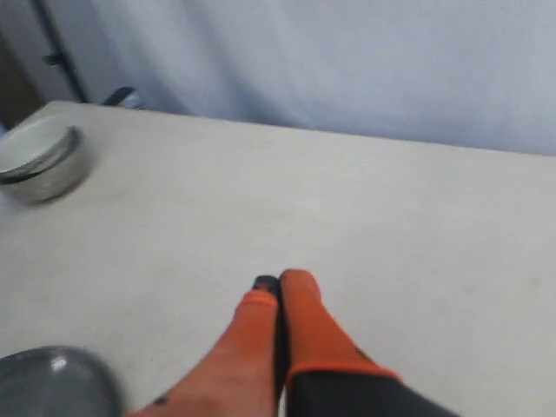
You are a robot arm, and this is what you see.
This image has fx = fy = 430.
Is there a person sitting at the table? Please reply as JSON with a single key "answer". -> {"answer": "no"}
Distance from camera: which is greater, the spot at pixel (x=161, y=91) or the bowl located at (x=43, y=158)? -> The spot at pixel (x=161, y=91)
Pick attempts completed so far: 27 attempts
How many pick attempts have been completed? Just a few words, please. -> 27 attempts
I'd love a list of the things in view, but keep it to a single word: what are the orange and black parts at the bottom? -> Gripper
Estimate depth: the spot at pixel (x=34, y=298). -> Roughly 20.6 in
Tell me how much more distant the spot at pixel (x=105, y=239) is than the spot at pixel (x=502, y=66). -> Roughly 6.0 in
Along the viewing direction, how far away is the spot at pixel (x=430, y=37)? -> Roughly 17.3 in
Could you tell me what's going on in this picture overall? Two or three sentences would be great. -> A gripper with orange and black fingers reaches over a pale, mostly empty tabletop. Some round, bowl-like dishes sit near the left edge, and a dark, rounded object is partly visible in the lower left corner. A light grey-blue curtain or sheet hangs behind the table.
